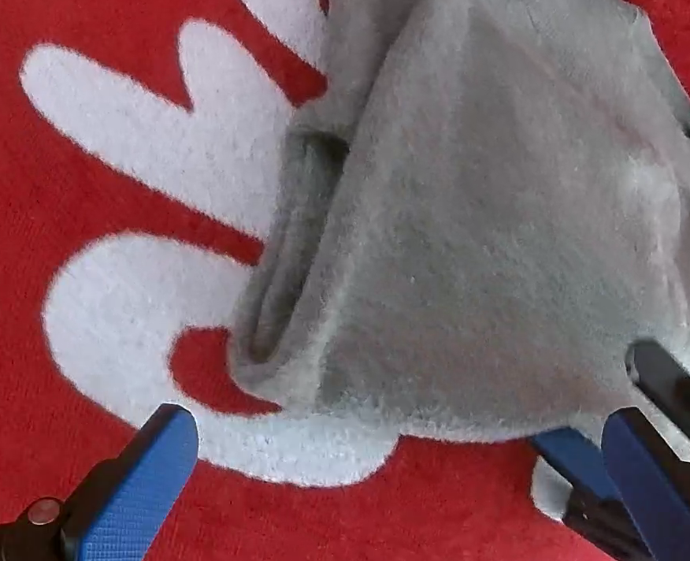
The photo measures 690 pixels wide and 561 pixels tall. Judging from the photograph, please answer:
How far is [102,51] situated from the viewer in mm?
125

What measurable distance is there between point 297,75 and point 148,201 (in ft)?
0.22

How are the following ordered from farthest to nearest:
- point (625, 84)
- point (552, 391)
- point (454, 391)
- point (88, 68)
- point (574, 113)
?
point (625, 84)
point (574, 113)
point (552, 391)
point (454, 391)
point (88, 68)

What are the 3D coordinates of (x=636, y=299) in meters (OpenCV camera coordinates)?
(0.139, 0.010, 0.203)

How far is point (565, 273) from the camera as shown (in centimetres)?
18.0

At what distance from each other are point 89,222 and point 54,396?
0.05 metres

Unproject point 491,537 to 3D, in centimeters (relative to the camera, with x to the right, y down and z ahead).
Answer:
(6.1, 11.3, 18.4)

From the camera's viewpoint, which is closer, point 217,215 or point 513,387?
point 217,215

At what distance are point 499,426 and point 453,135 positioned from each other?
10.6cm

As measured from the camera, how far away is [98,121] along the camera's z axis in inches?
4.89

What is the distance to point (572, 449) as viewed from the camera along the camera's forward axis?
181 mm

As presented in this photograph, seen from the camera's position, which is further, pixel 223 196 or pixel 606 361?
pixel 606 361

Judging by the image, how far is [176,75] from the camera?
13.6cm

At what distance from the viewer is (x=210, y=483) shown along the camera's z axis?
13.4 centimetres

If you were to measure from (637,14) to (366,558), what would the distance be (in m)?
0.33

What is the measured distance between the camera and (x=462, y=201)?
0.16m

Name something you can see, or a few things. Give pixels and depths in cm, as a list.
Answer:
- grey garment (495,220): 16.5 cm

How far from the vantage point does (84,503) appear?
76mm
